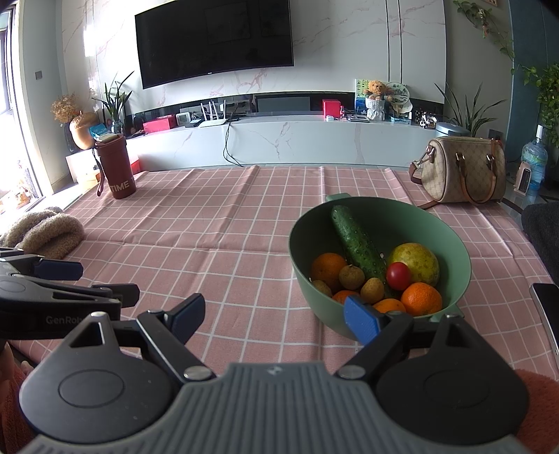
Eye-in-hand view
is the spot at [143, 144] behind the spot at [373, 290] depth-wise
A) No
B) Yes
B

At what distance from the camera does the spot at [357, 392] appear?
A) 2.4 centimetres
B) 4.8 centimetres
B

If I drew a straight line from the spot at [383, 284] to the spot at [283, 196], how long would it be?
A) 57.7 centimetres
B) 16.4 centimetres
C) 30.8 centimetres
C

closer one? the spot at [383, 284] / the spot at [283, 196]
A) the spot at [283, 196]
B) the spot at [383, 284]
B

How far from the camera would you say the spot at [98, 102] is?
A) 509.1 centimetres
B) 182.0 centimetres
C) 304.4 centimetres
B

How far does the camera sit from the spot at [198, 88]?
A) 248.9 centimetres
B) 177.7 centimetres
B

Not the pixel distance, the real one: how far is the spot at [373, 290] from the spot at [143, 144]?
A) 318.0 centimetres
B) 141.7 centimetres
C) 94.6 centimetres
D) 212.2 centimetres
D

